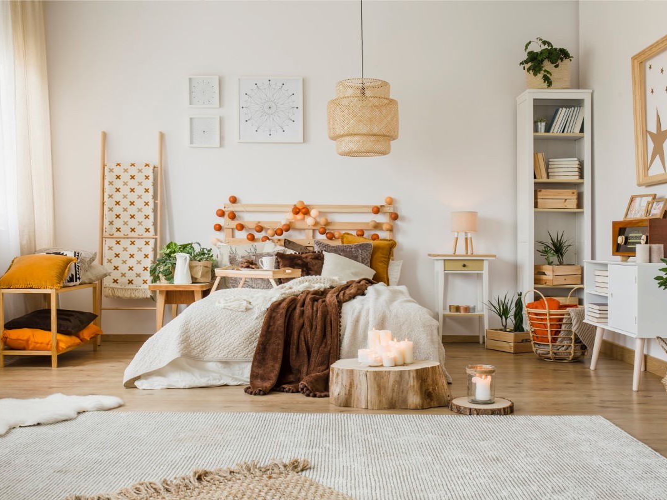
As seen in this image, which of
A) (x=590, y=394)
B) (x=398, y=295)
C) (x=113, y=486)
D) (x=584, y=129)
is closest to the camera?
(x=113, y=486)

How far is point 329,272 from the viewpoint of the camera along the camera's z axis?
4988mm

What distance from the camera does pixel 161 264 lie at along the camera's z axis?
17.1 feet

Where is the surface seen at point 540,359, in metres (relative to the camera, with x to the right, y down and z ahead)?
(1.56, 0.83, 4.86)

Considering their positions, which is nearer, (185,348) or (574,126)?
(185,348)

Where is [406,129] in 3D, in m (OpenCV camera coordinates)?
(0.67, -1.10, 5.90)

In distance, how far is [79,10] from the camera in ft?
19.0

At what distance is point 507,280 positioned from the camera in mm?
5894

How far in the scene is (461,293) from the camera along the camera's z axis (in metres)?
5.88

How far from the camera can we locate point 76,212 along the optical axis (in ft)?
19.1

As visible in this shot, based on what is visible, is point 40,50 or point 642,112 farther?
point 40,50

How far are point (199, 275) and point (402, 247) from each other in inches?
73.3

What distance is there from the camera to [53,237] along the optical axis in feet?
18.9

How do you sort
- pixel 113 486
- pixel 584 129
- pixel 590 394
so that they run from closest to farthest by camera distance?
pixel 113 486, pixel 590 394, pixel 584 129

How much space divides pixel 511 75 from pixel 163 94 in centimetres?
317

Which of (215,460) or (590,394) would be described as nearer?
(215,460)

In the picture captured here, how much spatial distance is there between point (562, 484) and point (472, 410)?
0.93 m

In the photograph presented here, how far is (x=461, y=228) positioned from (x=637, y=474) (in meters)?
3.46

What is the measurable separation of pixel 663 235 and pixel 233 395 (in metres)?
2.74

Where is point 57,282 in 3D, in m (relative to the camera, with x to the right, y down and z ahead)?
(-1.99, 0.23, 4.62)

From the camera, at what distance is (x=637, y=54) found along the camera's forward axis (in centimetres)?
450

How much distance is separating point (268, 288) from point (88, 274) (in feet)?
4.97

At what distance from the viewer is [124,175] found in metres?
5.74
